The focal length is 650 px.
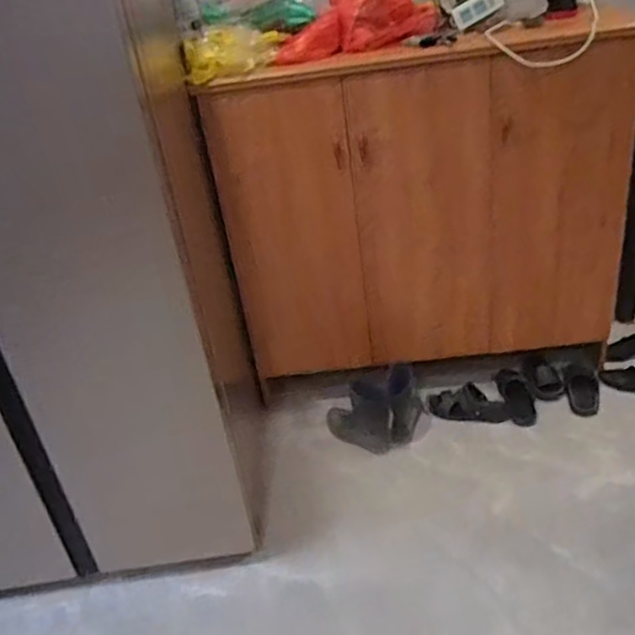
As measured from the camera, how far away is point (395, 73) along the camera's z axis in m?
1.83

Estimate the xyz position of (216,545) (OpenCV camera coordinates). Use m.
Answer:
(-0.289, 0.649, 1.866)

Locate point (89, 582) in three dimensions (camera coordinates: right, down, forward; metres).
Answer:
(-0.636, 0.740, 1.830)

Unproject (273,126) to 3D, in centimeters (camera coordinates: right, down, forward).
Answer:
(-12.7, -54.7, 188.0)

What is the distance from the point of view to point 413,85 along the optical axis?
1.86m

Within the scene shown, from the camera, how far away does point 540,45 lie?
2039mm

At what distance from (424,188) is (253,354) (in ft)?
2.62

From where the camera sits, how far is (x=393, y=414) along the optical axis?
6.956 feet

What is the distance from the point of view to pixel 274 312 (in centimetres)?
217.8

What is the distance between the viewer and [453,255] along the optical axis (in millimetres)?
2237

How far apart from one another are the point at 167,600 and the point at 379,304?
1.14m

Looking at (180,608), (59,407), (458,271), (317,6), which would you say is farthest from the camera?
(458,271)

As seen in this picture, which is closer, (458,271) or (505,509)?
(505,509)

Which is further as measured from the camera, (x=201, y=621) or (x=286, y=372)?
(x=286, y=372)

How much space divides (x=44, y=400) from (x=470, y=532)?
3.875 ft

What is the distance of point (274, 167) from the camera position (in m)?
1.95

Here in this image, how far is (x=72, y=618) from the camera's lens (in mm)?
1720

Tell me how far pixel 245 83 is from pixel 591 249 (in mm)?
1243

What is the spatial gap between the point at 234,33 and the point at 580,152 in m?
1.08

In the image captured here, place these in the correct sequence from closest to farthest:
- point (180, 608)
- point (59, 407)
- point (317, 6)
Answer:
point (59, 407) → point (180, 608) → point (317, 6)

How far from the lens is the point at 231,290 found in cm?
212.9

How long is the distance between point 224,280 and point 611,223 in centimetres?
127.1
